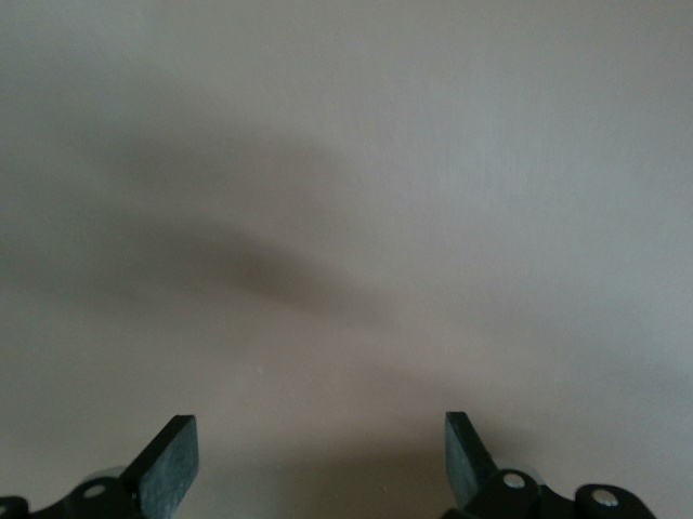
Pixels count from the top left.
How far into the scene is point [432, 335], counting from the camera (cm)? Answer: Maybe 29.8 centimetres.
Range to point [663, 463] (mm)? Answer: 335 millimetres from the camera.
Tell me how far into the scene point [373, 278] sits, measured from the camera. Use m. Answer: Roughly 0.284 metres from the viewpoint.
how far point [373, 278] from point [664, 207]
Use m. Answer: About 0.201 metres, straight-line.
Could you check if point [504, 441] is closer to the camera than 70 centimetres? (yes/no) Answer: Yes.
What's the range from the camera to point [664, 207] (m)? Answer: Point [664, 207] sits about 0.278 metres away.
